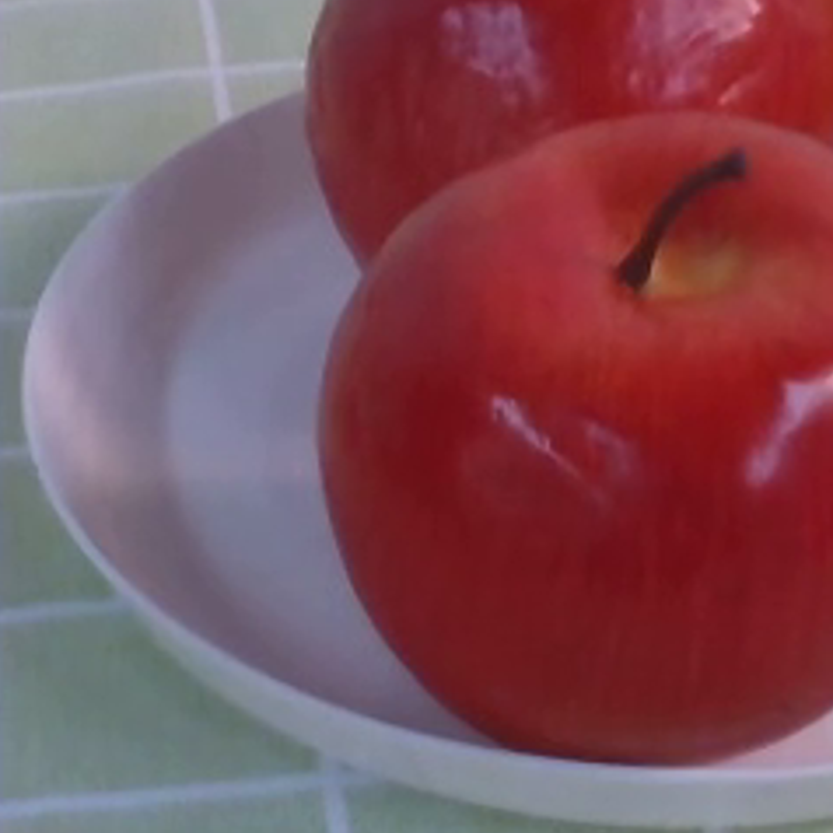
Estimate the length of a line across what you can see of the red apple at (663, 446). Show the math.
Actual size ≈ 7.6 cm
Opposite edges: (518, 155), (801, 721)
Size in the image = sqrt((801 - 518)^2 + (721 - 155)^2) = 633 px
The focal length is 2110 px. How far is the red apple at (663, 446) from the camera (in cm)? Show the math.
Depth = focal length * actual size / size in the image = 2110 * 7.6 / 633 = 25.3 cm
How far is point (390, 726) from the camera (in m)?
0.264
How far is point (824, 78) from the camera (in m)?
0.297
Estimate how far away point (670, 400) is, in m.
0.231
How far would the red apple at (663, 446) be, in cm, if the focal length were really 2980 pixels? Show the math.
Depth = focal length * actual size / size in the image = 2980 * 7.6 / 633 = 35.8 cm
